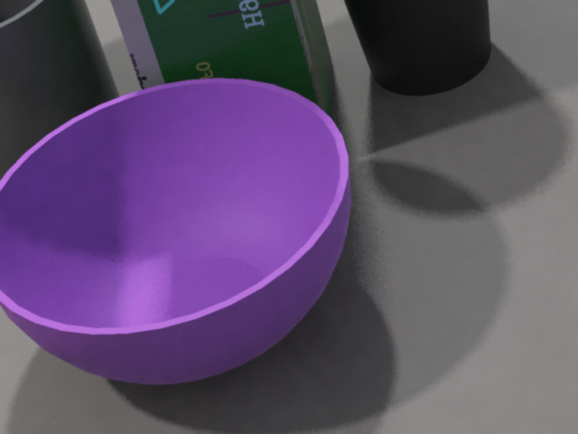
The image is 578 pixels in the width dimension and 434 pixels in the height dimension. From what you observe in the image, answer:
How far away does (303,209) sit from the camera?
2.305 ft

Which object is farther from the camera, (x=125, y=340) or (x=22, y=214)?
(x=22, y=214)

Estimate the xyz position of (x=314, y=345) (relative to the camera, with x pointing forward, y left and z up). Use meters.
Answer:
(0.673, -0.010, -0.048)

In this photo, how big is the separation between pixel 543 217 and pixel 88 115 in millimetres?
184

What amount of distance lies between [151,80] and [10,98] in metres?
0.066

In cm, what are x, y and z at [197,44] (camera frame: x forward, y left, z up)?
(71.3, 3.6, 6.8)

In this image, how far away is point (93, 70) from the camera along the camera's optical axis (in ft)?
2.545

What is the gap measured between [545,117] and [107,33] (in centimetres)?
23.5

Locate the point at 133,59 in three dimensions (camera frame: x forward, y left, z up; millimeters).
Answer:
(717, 62, 63)

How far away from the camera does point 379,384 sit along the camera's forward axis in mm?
650

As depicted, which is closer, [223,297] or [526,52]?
[223,297]

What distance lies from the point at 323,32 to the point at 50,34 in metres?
0.127

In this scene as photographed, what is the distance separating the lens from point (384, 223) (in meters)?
0.717

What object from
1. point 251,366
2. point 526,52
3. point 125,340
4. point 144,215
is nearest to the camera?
point 125,340

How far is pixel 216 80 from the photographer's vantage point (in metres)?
0.711

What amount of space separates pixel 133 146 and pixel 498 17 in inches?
7.35

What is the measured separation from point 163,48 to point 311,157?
0.075 metres

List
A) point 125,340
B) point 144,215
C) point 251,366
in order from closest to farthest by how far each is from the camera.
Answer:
1. point 125,340
2. point 251,366
3. point 144,215

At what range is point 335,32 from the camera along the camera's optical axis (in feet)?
2.711

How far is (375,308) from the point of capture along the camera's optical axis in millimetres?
681

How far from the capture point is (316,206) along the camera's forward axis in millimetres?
696

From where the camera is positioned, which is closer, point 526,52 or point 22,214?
point 22,214

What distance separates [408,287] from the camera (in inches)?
26.99
